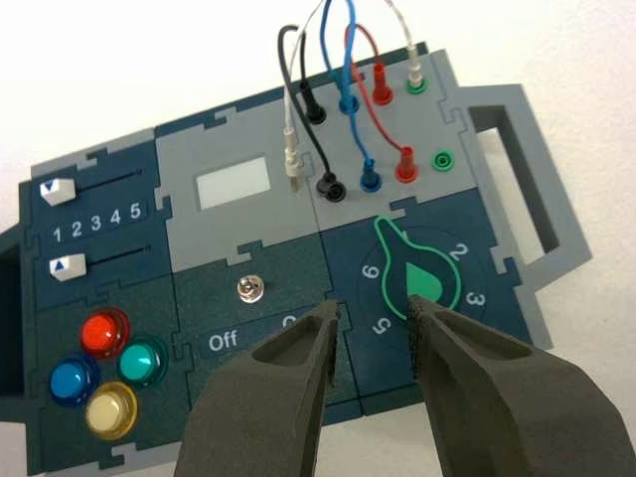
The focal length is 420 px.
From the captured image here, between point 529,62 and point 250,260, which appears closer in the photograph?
point 250,260

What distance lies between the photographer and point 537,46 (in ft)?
1.007

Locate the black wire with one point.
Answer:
(304, 120)

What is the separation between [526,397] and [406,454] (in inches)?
8.19

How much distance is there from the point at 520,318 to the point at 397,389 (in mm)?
78

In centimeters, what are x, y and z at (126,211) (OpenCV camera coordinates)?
(-12.9, -1.9, 29.6)

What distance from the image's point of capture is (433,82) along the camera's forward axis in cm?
26.8

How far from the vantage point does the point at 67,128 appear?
16.60 inches

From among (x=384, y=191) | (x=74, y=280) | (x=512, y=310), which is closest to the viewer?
(x=512, y=310)

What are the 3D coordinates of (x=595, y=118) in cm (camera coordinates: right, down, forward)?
(19.6, -8.5, 28.2)

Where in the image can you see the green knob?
[416,273]

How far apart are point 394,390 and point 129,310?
0.173 m

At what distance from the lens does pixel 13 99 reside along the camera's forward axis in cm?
44.5

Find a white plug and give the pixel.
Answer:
(290,158)

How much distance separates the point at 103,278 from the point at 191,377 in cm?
9.1

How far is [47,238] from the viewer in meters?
0.305

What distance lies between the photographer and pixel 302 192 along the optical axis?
10.66 inches

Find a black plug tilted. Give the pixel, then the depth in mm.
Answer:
(326, 184), 265 mm

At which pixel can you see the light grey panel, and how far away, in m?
(179, 198), 0.290 m

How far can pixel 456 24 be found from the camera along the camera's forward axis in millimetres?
332

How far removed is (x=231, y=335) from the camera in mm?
260

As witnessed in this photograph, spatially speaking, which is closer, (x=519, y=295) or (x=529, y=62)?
(x=519, y=295)
